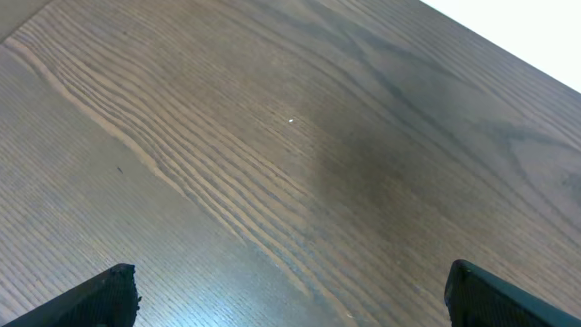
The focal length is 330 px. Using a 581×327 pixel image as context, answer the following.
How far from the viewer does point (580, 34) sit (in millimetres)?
369

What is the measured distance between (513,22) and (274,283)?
15.64 inches

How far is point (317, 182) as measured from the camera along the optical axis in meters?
0.331

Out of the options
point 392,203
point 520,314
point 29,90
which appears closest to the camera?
point 520,314

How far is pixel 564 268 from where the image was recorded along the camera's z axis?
313 millimetres

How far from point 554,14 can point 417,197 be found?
0.272 m

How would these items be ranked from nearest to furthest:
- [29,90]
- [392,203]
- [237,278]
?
[237,278] < [392,203] < [29,90]

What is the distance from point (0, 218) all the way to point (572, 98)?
24.35 inches

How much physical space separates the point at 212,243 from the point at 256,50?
0.219 meters

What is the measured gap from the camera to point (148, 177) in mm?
330

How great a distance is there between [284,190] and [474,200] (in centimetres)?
19.3

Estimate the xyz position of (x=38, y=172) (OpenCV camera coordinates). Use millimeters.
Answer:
(-262, 9, 329)

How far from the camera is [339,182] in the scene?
33.2 cm

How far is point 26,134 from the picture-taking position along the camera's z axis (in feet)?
1.115

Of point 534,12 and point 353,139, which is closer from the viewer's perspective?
point 353,139

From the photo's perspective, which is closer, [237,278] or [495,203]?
[237,278]

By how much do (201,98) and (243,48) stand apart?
77 mm

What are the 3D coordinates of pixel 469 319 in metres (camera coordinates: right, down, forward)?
(0.048, 0.042, 0.087)

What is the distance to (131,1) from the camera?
0.390m

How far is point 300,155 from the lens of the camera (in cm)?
33.9

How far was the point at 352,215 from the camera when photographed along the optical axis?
0.323 metres

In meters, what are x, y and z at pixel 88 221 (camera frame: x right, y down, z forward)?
(-0.201, 0.058, 0.316)

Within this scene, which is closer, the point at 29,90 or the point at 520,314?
the point at 520,314
